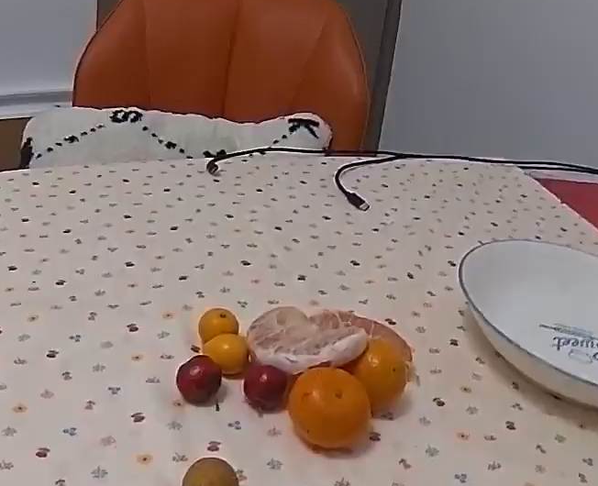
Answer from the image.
**Is the distance from the camera to the spot at (582,150) greater than the distance to the spot at (400,268)? True or false?**
true

**Which is farther away in this picture, the spot at (122,147) or the spot at (524,138)?**
the spot at (524,138)

**Quick one: the spot at (107,224) nearer the lens than the spot at (585,96)? True or false?**
true

**how far is it the spot at (585,96) to the spot at (107,224)
Measure in feet. A rough figure will do. Spell it out.**
four feet

**please estimate depth for the spot at (565,18)
Measure in feet. A rough figure will do. Spell it out.**
five feet

**How far is the spot at (582,150) from the spot at (400,268) in feet? A rough figure will do. Spell it out.**
three feet

